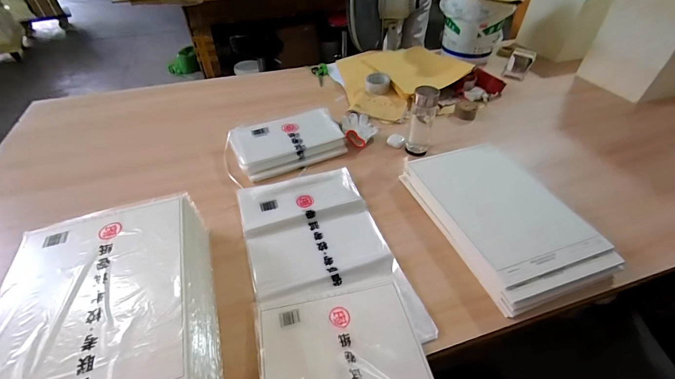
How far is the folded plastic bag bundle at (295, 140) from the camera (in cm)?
92.0
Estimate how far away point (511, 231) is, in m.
0.668
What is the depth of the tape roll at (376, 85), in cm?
115.8
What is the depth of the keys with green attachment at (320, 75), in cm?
129.7
